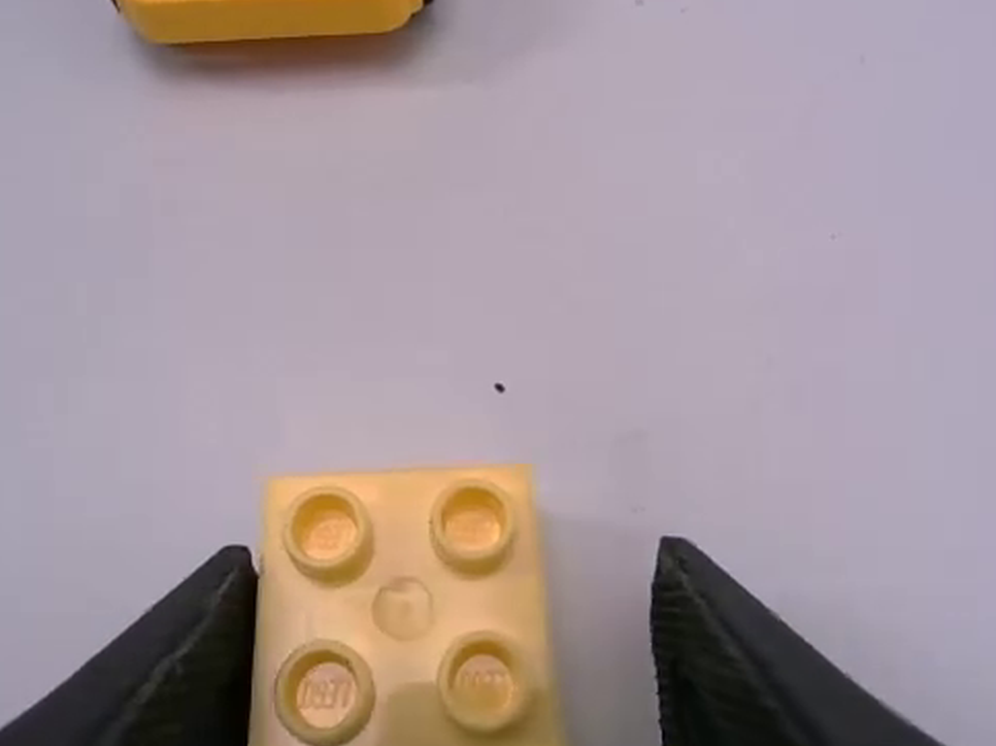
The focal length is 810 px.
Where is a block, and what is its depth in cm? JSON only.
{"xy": [401, 664], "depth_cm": 8.4}
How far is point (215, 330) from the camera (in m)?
0.128
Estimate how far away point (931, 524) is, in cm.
11.2
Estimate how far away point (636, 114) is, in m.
0.153
